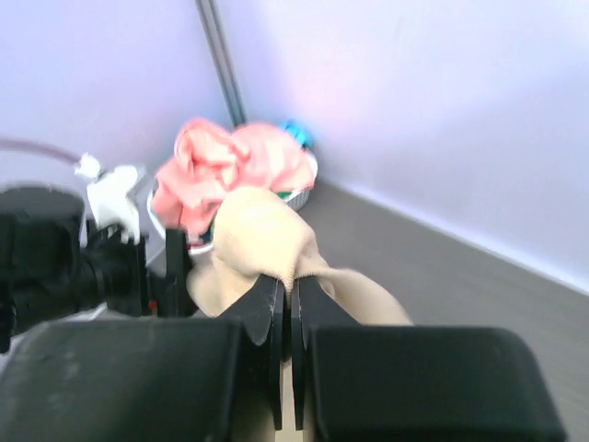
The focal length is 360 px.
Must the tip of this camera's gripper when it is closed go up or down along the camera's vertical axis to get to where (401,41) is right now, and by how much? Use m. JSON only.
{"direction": "up", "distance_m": 0.278}

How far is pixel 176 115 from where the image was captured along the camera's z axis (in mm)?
766

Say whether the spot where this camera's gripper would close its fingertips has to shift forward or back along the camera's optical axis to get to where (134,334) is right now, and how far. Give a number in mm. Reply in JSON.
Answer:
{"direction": "back", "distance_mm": 115}

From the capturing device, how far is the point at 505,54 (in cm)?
45.3

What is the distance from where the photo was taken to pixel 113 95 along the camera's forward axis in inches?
25.06

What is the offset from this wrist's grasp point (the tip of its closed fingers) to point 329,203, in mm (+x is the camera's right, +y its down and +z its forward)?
(77, -55, 660)

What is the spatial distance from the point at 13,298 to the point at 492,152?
2.027 feet

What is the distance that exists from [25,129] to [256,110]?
0.460 meters

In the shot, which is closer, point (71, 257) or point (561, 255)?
point (71, 257)

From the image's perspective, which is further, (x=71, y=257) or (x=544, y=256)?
(x=544, y=256)

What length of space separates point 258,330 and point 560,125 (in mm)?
559

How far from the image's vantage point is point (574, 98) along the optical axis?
0.443 metres

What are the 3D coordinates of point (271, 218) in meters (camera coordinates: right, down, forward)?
(-0.010, -0.001, 0.140)

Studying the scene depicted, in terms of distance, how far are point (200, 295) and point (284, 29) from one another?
0.491 m

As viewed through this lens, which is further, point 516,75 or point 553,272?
point 553,272

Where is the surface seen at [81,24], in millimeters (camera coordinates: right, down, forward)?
(-330, -302, 549)

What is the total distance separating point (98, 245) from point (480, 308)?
60.4 cm

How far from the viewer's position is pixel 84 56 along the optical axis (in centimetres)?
57.1

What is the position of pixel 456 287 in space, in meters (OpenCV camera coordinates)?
(0.295, 0.123, 0.658)

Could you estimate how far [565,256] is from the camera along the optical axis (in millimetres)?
619

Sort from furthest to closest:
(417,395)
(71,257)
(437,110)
(437,110), (71,257), (417,395)

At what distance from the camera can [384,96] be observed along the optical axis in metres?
0.606

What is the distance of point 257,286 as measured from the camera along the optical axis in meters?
0.105

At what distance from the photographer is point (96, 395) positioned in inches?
1.20

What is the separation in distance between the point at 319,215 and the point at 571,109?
471 mm

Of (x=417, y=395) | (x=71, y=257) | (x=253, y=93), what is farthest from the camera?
(x=253, y=93)

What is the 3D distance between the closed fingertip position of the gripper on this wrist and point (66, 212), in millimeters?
204
